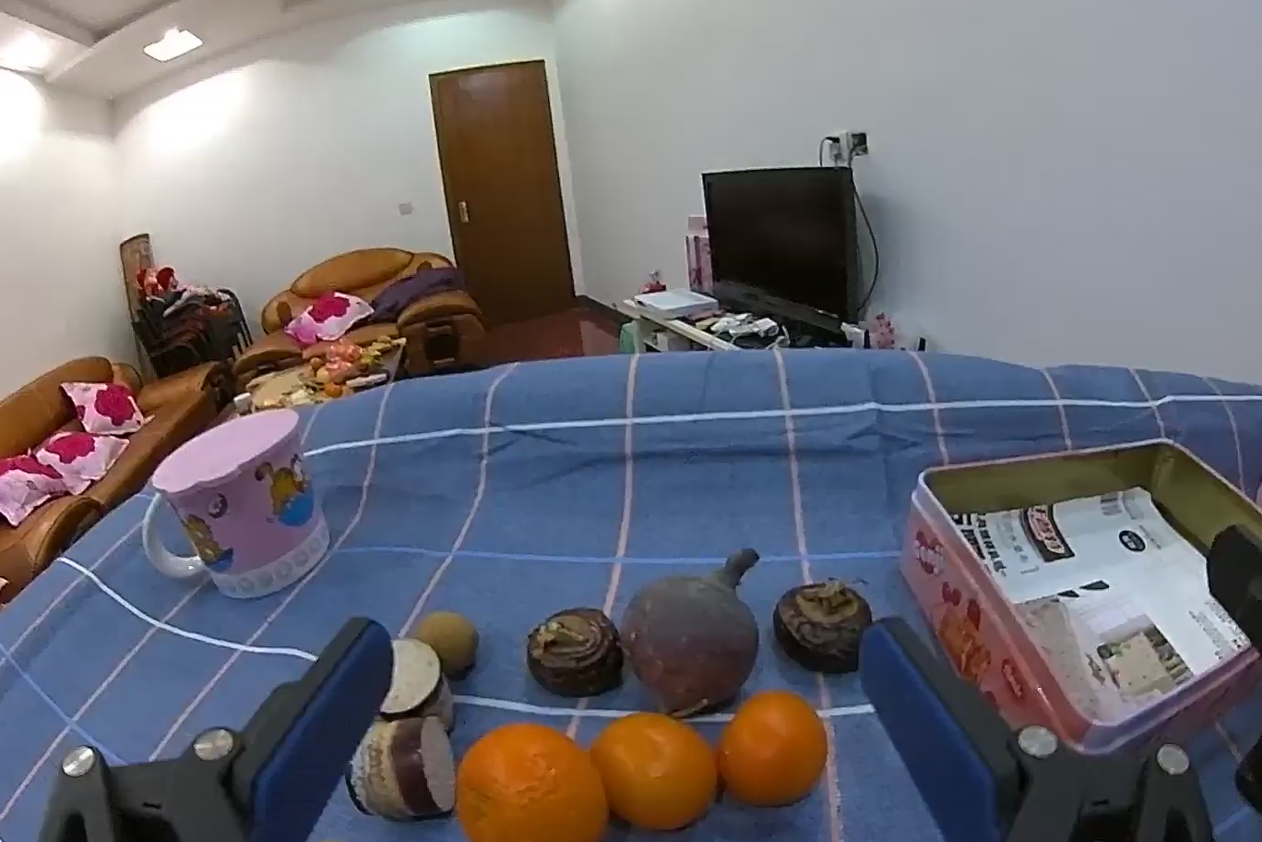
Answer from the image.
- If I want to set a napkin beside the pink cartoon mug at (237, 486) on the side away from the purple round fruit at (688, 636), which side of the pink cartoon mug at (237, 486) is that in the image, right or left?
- left
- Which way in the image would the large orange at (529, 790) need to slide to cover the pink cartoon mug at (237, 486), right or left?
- left
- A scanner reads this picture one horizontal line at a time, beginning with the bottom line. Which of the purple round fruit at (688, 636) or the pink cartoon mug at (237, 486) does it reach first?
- the purple round fruit
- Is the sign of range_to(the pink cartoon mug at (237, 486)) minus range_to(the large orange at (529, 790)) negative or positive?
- positive
